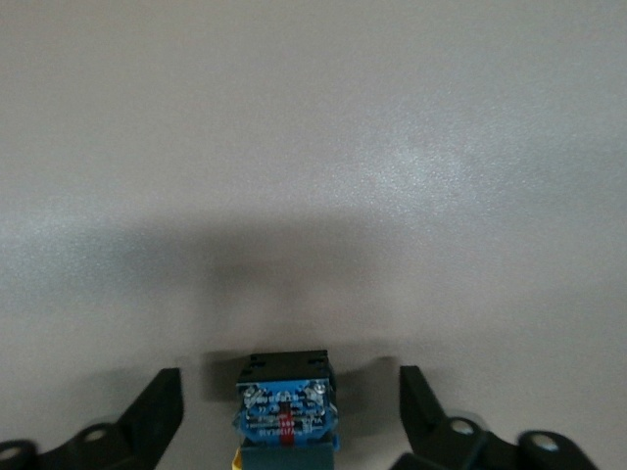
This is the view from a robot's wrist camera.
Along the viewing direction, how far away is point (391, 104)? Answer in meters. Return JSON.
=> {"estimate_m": 0.147}
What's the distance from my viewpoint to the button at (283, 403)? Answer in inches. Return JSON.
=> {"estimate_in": 5.1}
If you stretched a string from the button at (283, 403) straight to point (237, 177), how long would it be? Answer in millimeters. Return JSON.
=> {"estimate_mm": 86}
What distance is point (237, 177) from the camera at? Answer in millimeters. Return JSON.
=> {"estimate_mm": 150}
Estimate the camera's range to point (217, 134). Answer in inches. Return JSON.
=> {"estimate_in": 5.9}
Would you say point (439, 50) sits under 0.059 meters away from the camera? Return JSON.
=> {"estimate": false}
